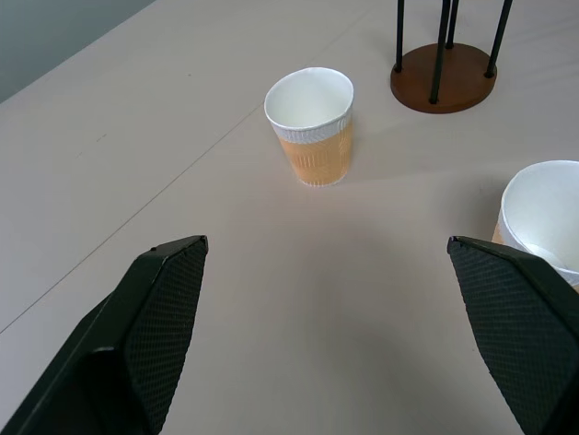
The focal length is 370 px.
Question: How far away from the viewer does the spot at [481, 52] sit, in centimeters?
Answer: Estimated at 38.6 centimeters.

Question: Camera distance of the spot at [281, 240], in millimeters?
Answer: About 331 millimeters from the camera.

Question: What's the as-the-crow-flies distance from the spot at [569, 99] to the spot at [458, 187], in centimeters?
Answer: ~14.2 centimeters

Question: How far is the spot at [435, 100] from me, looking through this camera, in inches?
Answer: Roughly 14.2 inches.

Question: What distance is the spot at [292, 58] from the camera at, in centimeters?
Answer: I'd say 47.9 centimeters.

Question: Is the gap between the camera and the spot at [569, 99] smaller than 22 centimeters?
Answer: no

